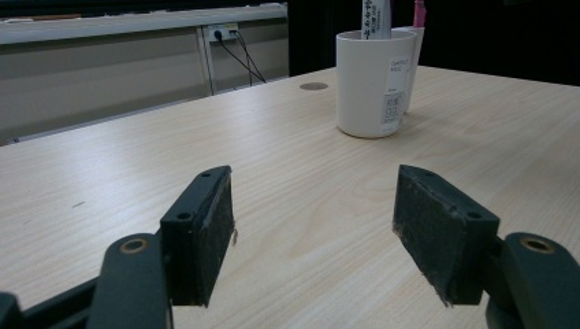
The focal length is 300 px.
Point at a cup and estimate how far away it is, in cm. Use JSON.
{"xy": [375, 62], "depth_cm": 26.5}
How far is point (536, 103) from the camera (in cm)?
37.6
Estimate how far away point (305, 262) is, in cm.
16.9
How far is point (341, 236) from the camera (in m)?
0.186
